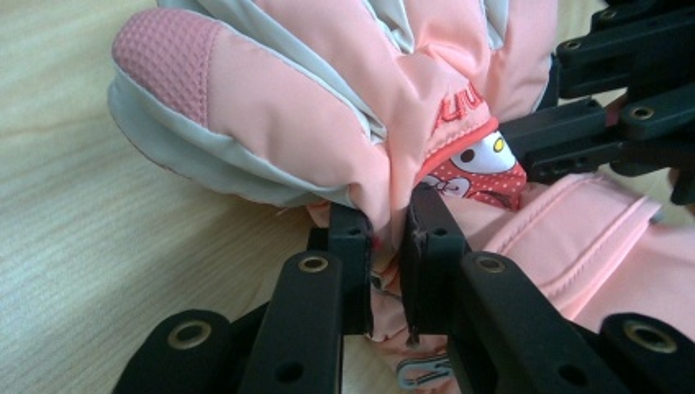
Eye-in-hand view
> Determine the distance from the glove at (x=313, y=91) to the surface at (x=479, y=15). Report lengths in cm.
4.5cm
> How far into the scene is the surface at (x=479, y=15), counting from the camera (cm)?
8.3cm
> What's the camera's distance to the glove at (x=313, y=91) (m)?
0.073m
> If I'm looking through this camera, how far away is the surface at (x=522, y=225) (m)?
0.095m
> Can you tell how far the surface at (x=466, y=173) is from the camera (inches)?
3.9in
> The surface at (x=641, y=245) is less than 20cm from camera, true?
yes
